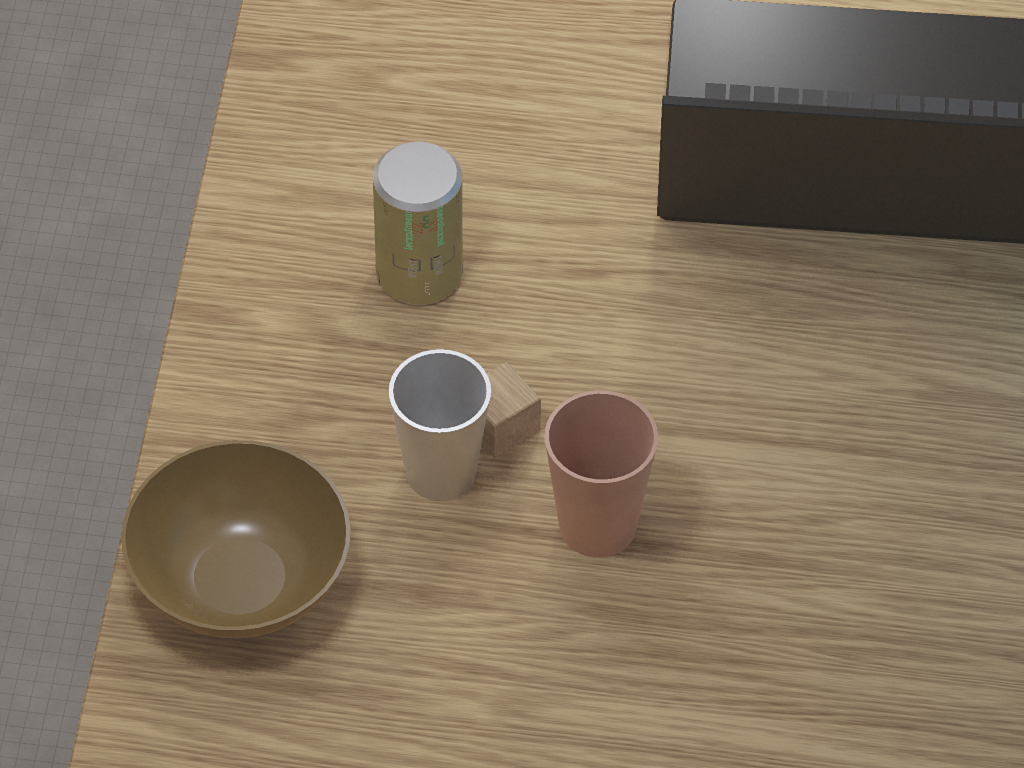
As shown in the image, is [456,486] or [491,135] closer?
[456,486]

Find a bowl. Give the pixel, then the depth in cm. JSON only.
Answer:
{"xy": [236, 538], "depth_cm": 303.2}

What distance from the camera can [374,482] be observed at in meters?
3.067

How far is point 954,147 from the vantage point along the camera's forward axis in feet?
9.996

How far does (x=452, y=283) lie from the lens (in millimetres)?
3155

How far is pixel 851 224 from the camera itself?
3.191 meters

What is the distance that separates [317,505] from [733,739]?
34.5 centimetres

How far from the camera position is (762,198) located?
124.34 inches

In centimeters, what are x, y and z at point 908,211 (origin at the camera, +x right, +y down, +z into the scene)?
(29.9, -13.0, 316.0)

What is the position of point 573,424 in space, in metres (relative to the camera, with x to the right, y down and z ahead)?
(0.044, 0.029, 2.992)

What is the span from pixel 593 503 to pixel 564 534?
7.5 cm

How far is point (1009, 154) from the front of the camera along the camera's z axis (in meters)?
3.051

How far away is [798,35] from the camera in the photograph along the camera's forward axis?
3306mm

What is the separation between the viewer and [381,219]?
3.095 meters

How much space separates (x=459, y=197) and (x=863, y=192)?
0.306 metres

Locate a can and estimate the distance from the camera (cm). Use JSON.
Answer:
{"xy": [418, 222], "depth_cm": 307.6}

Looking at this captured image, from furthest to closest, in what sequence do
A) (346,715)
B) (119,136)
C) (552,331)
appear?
(119,136), (552,331), (346,715)

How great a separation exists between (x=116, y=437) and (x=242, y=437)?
0.800 meters
